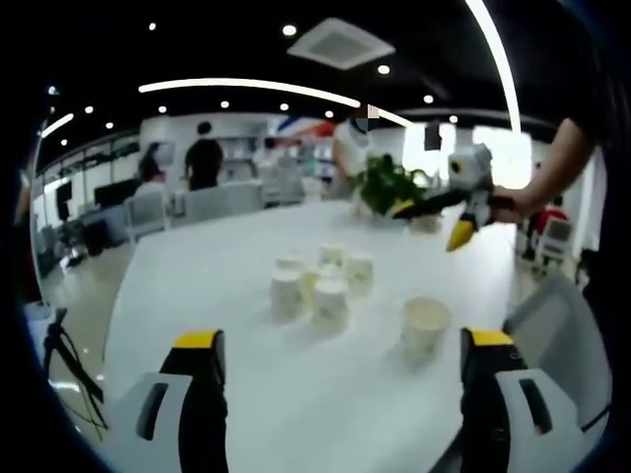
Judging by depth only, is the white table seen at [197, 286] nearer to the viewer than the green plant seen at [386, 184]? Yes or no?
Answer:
yes
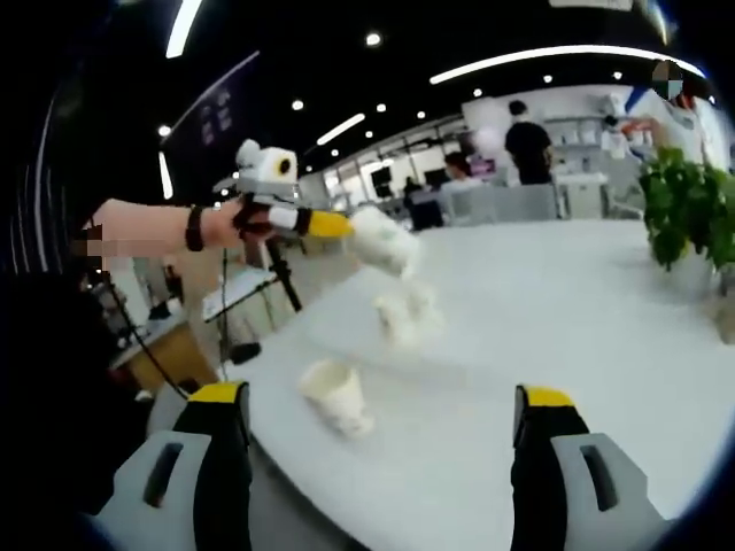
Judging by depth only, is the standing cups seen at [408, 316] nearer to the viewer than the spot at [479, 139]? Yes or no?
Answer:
yes
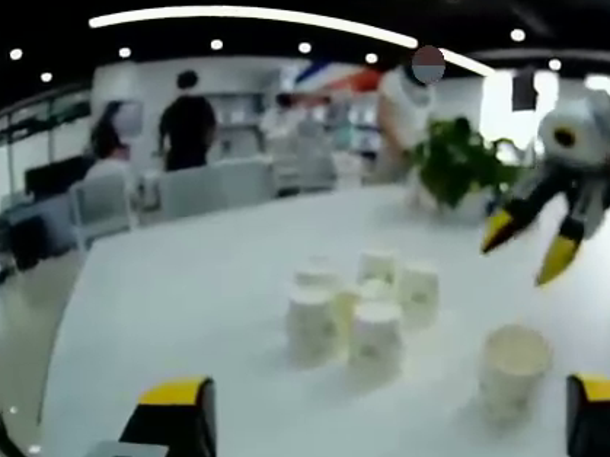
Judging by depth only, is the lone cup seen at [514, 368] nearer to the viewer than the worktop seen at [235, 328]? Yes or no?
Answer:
yes
